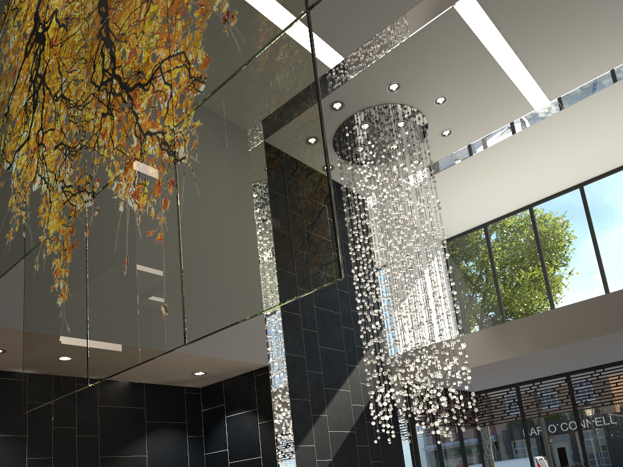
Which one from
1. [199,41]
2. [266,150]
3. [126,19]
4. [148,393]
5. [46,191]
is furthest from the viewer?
[148,393]

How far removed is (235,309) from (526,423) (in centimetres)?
930

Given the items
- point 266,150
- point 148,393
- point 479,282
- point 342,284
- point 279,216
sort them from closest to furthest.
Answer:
point 279,216 < point 266,150 < point 148,393 < point 342,284 < point 479,282

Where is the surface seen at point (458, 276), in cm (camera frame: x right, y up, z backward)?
(287, -84, -1074)

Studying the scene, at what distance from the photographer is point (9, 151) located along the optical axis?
227 cm

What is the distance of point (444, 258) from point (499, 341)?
1.69 metres

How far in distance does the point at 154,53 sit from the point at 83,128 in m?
0.39

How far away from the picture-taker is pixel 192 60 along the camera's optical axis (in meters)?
1.46

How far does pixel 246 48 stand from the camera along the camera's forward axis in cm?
131

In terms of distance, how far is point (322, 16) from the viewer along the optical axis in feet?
20.1

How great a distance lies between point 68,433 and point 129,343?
15.9 feet

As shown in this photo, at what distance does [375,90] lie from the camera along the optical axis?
7.16 metres

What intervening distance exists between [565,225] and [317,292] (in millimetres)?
4961

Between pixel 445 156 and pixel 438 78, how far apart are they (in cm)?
169

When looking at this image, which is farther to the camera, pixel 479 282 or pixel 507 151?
pixel 479 282

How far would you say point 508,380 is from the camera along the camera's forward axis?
889 cm

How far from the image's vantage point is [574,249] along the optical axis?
9.44 meters

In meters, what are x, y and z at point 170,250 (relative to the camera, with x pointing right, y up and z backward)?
(-0.34, -0.04, -1.33)

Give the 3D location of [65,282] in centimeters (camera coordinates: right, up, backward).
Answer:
(-75, -15, -168)

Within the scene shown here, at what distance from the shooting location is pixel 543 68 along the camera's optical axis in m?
7.15

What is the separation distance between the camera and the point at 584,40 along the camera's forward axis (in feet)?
22.4

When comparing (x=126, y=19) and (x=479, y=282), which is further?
(x=479, y=282)

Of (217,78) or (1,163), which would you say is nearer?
(217,78)
